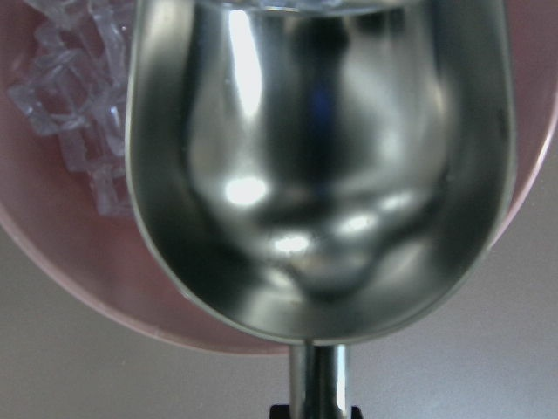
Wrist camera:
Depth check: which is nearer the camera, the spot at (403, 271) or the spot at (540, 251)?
The spot at (403, 271), by the look of it.
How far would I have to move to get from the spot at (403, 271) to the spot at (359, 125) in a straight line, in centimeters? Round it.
About 6 centimeters apart.
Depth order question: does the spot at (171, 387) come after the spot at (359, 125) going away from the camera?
yes
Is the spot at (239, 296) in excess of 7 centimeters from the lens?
yes
